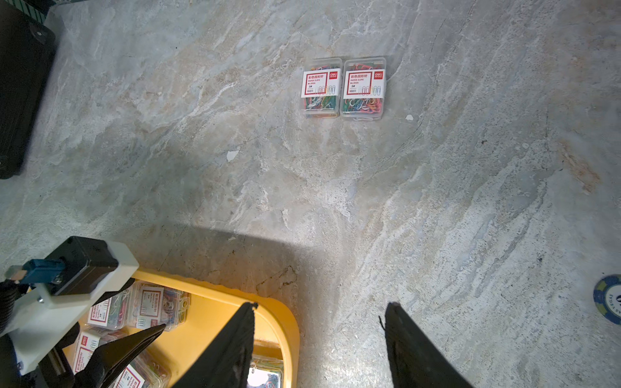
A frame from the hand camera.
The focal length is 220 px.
distant one of point column 484, row 204, point column 156, row 32: point column 156, row 32
distant one of point column 289, row 176, point column 442, row 167: point column 289, row 176
distance from camera to point column 220, row 267: 29.4 cm
real distance point column 484, row 204 to point column 449, row 69: 16.0 cm
point column 449, row 69 distance from lens: 27.1 cm
point column 355, row 126 distance from viewpoint: 28.6 cm
